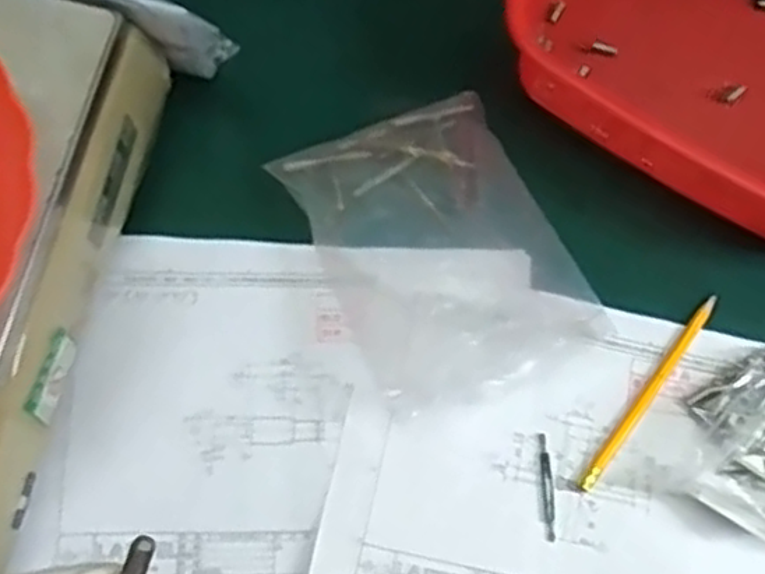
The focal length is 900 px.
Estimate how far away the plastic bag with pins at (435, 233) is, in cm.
55.5
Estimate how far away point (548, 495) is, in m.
0.532
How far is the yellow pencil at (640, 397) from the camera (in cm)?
54.8
